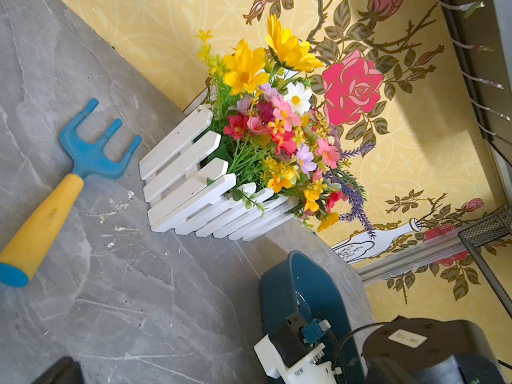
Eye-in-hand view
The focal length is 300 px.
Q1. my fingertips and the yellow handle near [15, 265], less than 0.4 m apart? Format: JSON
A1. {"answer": true}

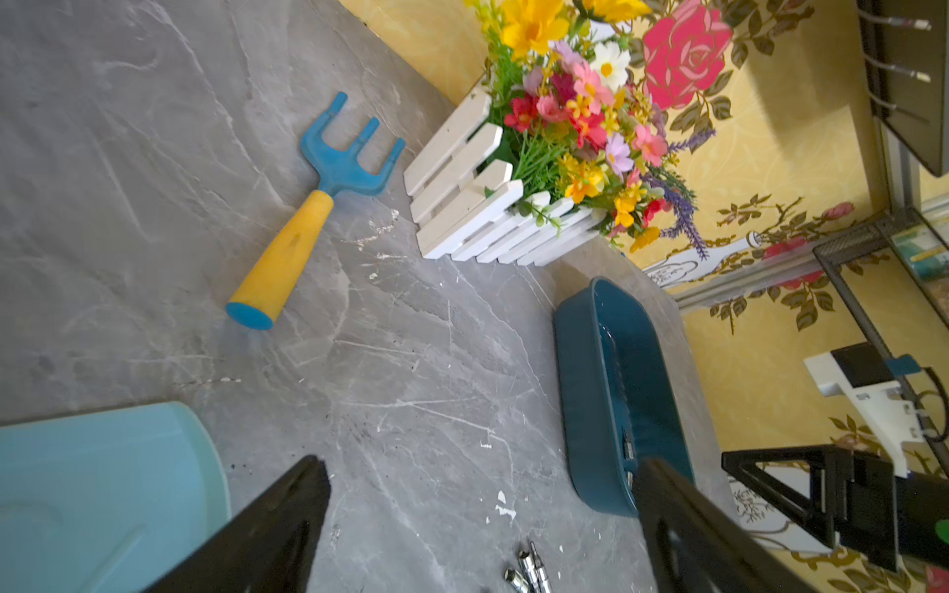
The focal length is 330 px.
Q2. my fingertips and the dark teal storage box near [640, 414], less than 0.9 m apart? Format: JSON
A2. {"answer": true}

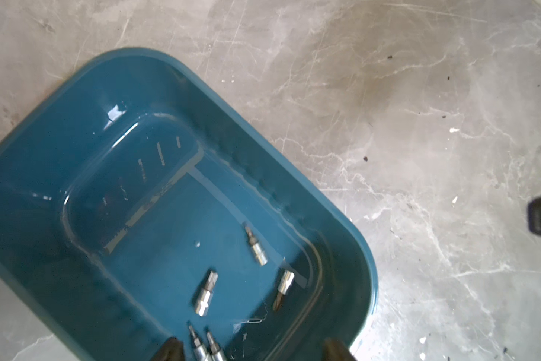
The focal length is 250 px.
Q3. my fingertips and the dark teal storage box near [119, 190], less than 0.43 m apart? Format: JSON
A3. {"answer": true}

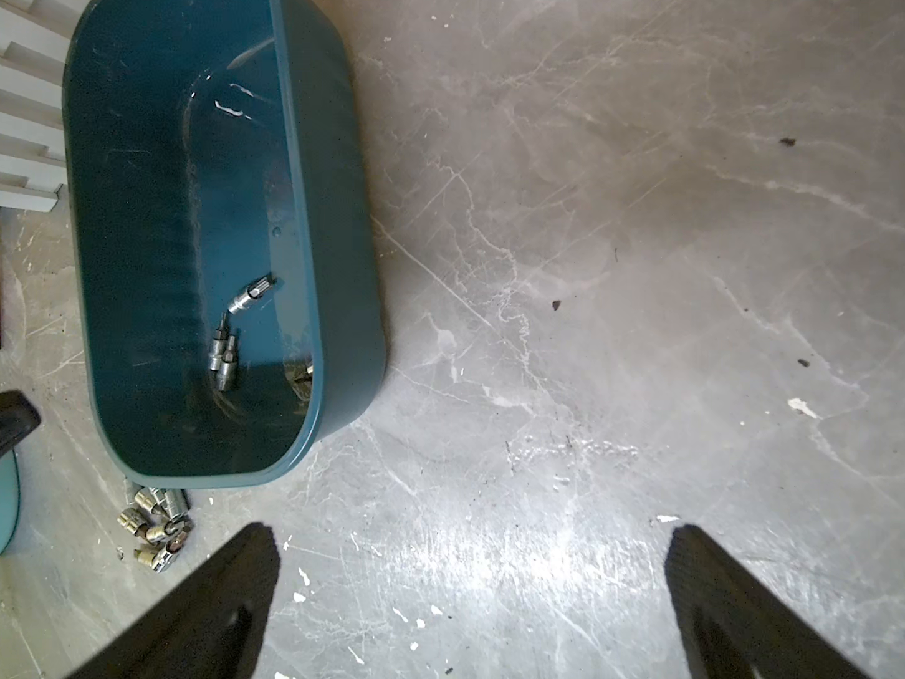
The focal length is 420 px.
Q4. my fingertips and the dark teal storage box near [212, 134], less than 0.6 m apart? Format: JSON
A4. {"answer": true}

